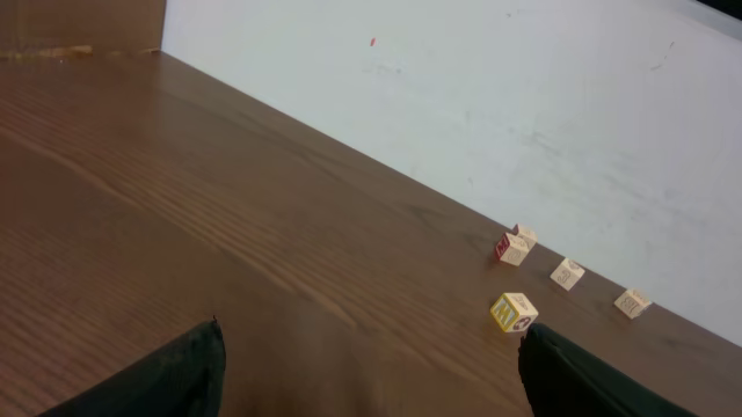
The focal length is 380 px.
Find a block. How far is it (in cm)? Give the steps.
Position in the image: (514, 312)
Opposite edges: (500, 325), (526, 299)
Apparent size = sqrt((526 - 500)^2 + (325 - 299)^2) = 37 px
Real size ≈ 4.0 cm
Depth = focal length * real size / apparent size = 380 * 4.0 / 37 = 41.1 cm
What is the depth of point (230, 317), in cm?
28.7
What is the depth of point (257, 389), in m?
0.25
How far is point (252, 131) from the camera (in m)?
0.56
